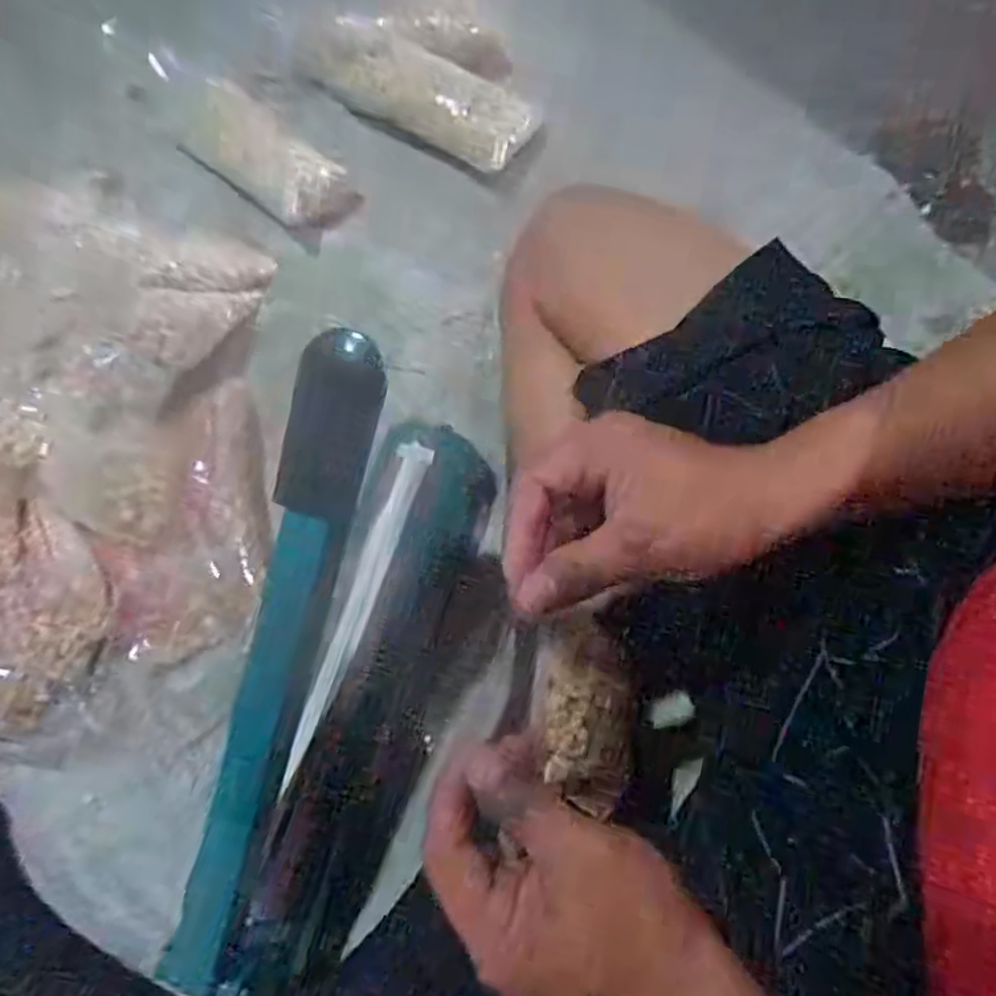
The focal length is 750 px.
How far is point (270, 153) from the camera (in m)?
0.689
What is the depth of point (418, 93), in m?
0.710
